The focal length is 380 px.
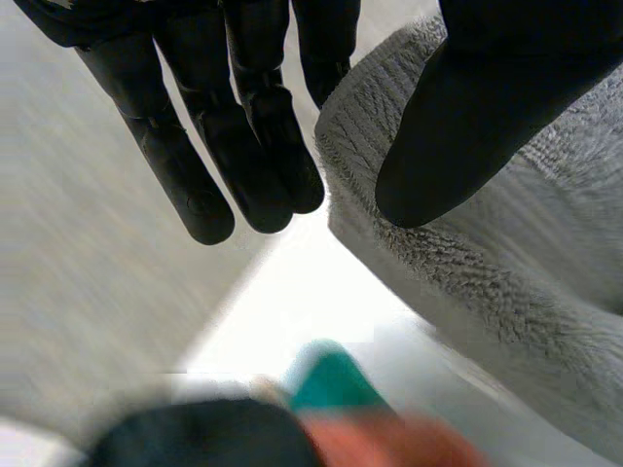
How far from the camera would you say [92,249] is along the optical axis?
1.800 feet

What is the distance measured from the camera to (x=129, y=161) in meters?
0.547

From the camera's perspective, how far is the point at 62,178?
510 mm

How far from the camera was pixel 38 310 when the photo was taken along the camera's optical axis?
0.532 metres

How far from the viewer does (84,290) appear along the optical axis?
1.820 ft

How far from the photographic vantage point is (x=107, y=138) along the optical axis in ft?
1.727

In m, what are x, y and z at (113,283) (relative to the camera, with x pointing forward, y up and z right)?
(0.573, -0.071, -0.300)

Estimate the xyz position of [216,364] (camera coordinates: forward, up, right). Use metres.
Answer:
(0.444, -0.149, -0.112)

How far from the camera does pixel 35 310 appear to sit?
53.0 centimetres

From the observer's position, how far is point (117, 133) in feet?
1.743

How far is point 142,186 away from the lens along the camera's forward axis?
56.4 centimetres

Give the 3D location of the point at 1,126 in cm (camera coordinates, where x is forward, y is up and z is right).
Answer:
(46.4, 13.5, -38.1)
